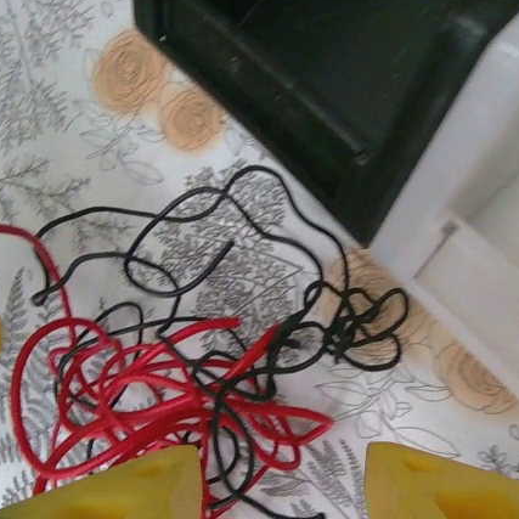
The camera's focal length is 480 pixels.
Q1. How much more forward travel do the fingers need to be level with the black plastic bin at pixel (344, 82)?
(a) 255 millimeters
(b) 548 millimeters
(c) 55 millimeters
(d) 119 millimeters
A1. d

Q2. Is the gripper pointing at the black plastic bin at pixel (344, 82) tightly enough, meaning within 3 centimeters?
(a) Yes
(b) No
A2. b

